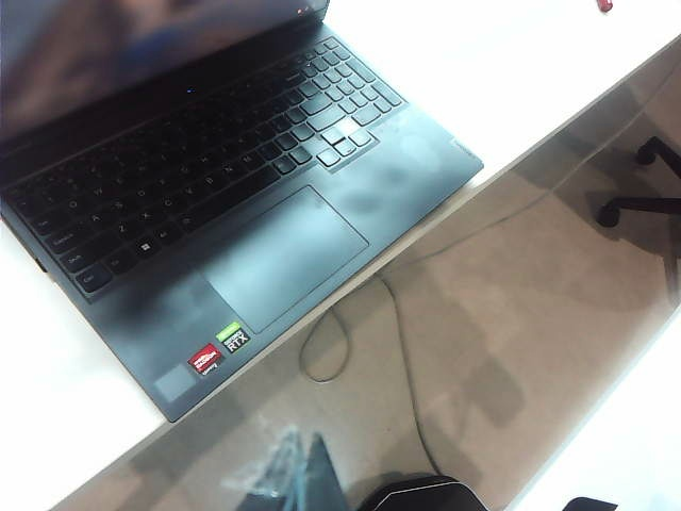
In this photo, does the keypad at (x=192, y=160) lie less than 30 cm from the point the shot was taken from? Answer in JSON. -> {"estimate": false}
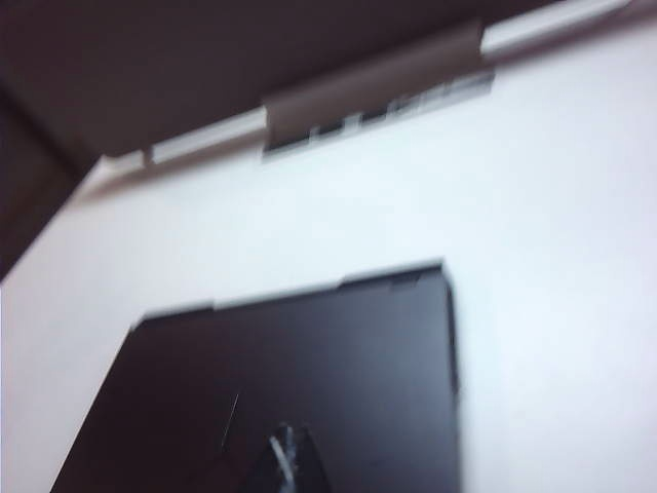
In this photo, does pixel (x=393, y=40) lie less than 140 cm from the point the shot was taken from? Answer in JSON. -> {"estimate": true}
